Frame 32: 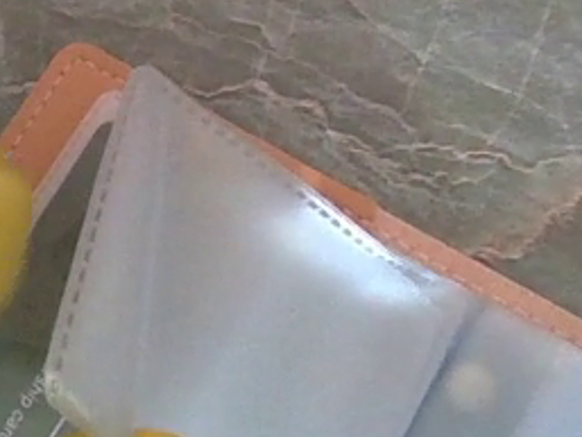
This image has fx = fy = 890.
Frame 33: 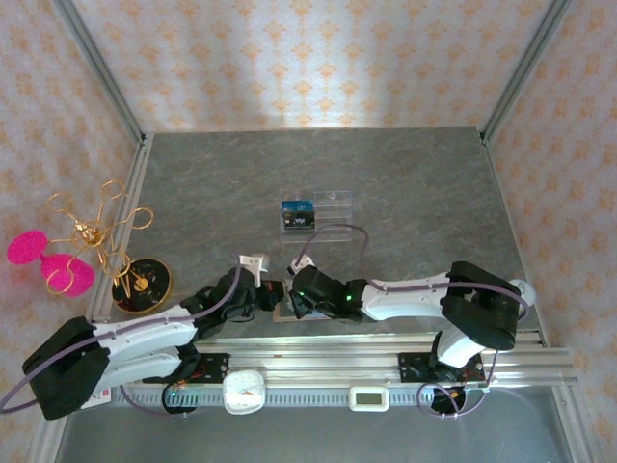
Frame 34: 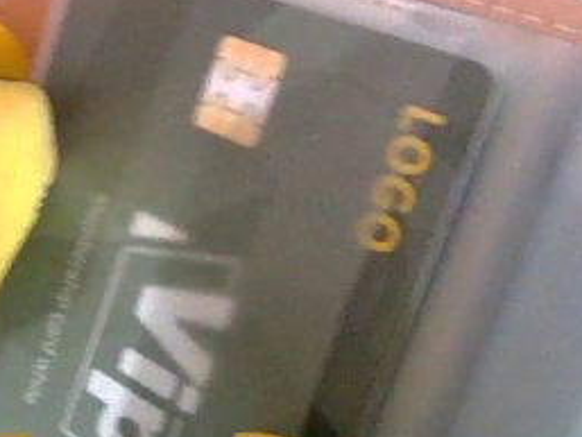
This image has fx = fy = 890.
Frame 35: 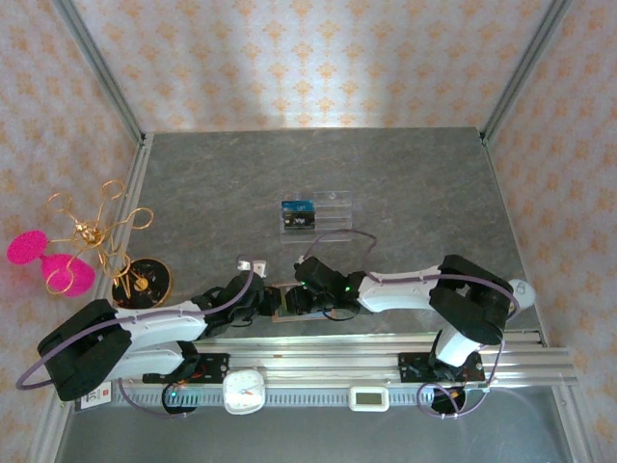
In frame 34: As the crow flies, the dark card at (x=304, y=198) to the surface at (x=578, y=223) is 3 centimetres.
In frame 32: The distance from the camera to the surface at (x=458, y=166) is 14 centimetres.
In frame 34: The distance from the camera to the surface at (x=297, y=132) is 10 centimetres.
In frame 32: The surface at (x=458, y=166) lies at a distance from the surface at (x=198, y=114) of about 4 centimetres.
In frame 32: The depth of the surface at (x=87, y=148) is 14 centimetres.
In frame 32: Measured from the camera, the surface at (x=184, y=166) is 14 centimetres away.
